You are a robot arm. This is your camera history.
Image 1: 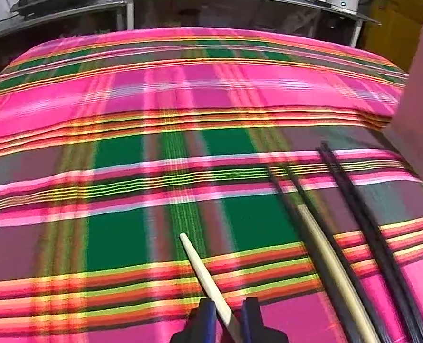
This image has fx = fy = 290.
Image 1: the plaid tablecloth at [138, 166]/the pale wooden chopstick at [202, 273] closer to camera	pale wooden chopstick
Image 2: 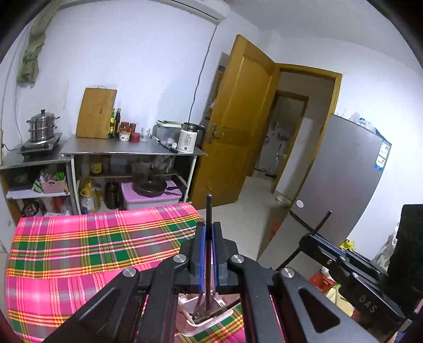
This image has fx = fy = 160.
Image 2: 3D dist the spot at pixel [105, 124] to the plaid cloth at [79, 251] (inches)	46.4
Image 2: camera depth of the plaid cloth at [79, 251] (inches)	12.5
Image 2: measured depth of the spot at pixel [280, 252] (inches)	45.0
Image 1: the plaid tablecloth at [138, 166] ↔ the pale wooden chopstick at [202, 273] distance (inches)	3.5
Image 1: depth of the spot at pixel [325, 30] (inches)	57.3
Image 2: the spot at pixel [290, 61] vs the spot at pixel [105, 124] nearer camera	spot at pixel [105, 124]
